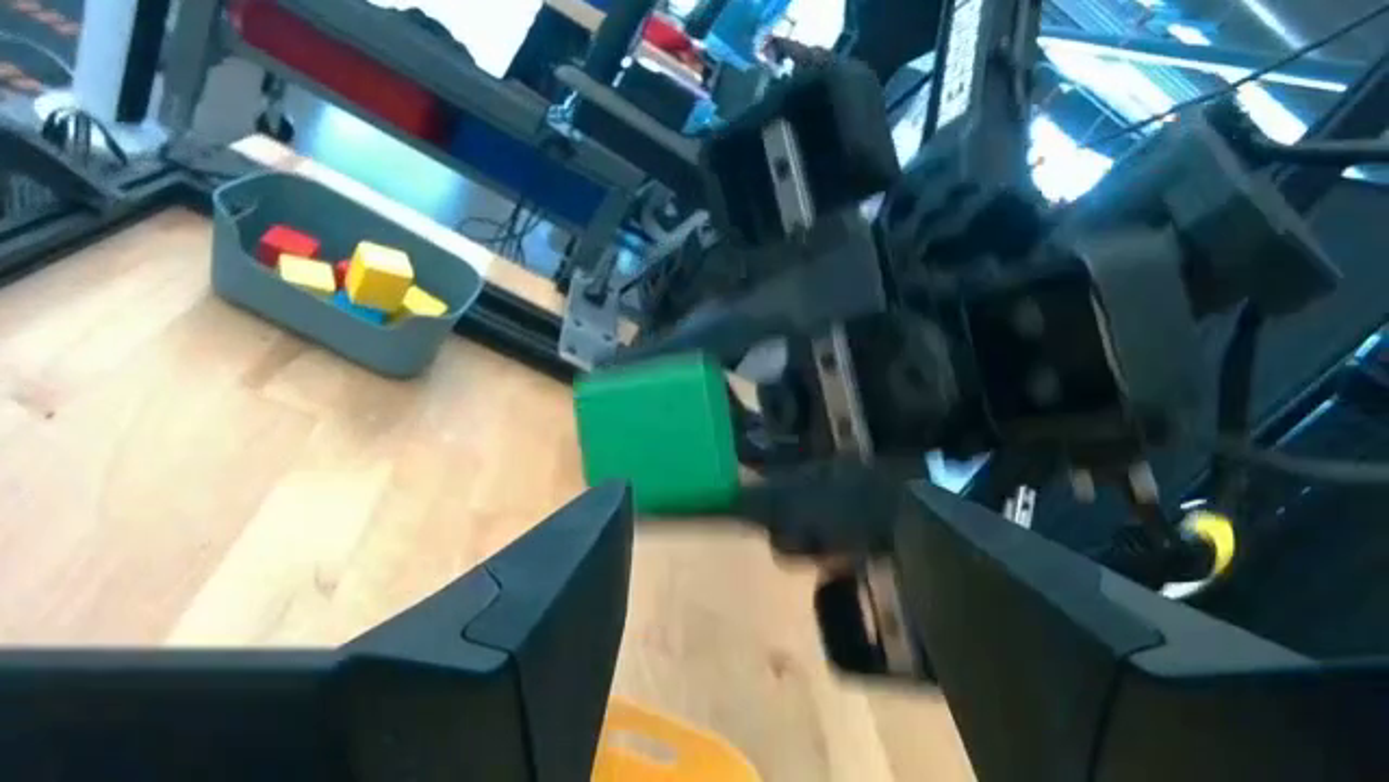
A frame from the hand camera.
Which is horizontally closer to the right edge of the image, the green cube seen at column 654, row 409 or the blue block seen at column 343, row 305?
The green cube.
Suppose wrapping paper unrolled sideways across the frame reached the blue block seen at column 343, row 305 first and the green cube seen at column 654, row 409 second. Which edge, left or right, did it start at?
Left.
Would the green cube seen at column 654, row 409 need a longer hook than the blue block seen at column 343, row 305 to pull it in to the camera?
No.
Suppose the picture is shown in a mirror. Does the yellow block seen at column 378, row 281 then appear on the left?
No.
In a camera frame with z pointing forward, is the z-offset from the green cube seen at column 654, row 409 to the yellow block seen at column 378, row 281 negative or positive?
Positive.
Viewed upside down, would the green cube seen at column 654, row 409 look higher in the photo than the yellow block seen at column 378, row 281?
Yes.
